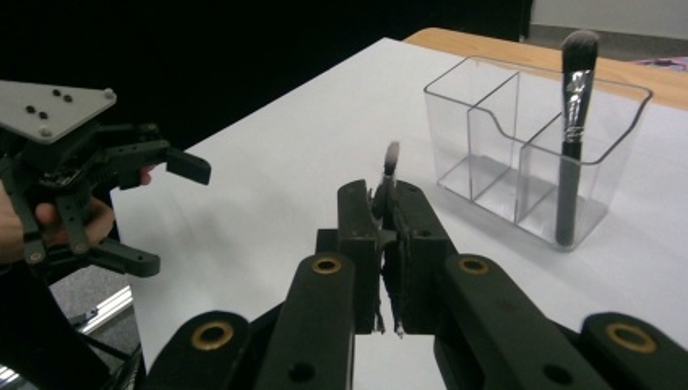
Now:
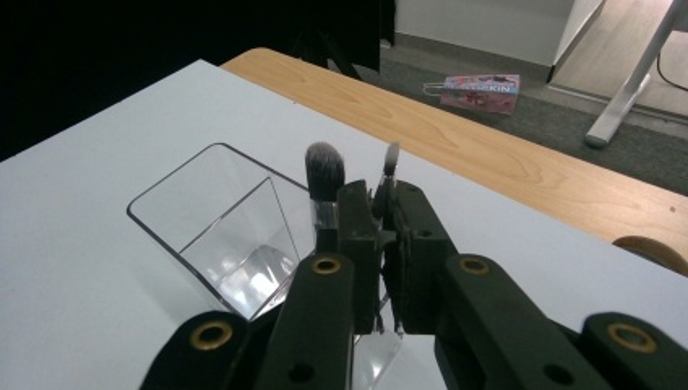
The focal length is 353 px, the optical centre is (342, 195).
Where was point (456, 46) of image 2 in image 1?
[605, 32]
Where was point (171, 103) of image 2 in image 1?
[370, 68]
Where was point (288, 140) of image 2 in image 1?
[476, 87]
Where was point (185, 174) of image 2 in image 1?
[451, 75]
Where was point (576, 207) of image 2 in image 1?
out of view
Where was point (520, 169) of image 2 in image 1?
out of view
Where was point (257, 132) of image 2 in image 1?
[448, 83]
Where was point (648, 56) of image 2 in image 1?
out of view
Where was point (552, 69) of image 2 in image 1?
out of view
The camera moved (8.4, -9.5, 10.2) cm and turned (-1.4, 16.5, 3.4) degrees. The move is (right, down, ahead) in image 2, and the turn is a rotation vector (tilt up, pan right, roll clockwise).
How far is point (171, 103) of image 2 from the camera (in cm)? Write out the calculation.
Match in image 1: (370, 68)
Lens distortion: small
With the camera's turn undone = (370, 68) rotated by (1.4, -16.5, -3.4) degrees = (259, 57)
Shift in x = 259 - 171 = 88 px
Pixels from centre = 259 - 342 = -83 px
Depth = (focal length * move right - pixels from centre * move ahead) / shift = (353 * 8.4 - (-83) * 10.2) / 88 = (2965.2 - (-846.6)) / 88 = 3811.8 / 88 = 43.3 cm
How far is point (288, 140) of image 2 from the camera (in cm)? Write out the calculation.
Match in image 1: (476, 87)
Lens distortion: small
With the camera's turn undone = (476, 87) rotated by (1.4, -16.5, -3.4) degrees = (363, 80)
Shift in x = 363 - 288 = 75 px
Pixels from centre = 363 - 342 = 21 px
Depth = (focal length * move right - pixels from centre * move ahead) / shift = (353 * 8.4 - 21 * 10.2) / 75 = (2965.2 - 214.2) / 75 = 2751 / 75 = 36.7 cm
